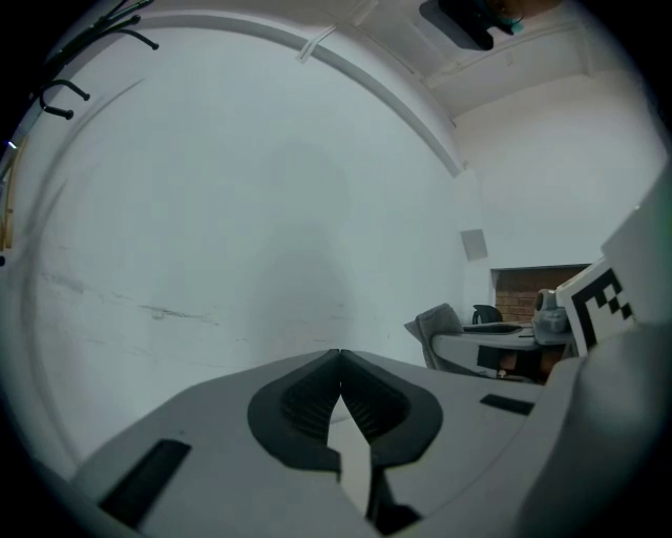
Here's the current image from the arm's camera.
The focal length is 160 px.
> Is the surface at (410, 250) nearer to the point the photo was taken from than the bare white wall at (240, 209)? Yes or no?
no
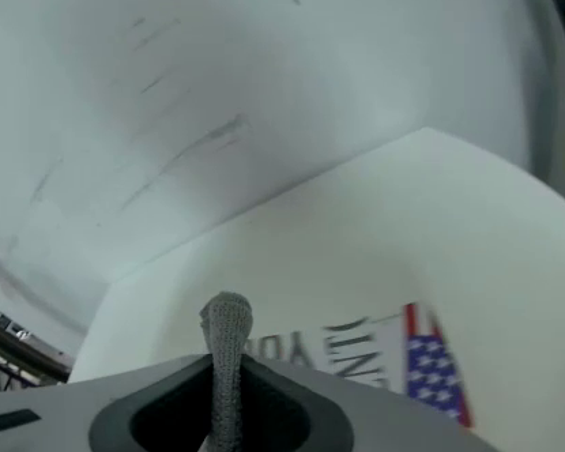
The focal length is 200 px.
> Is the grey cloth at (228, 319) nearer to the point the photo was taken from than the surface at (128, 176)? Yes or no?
yes
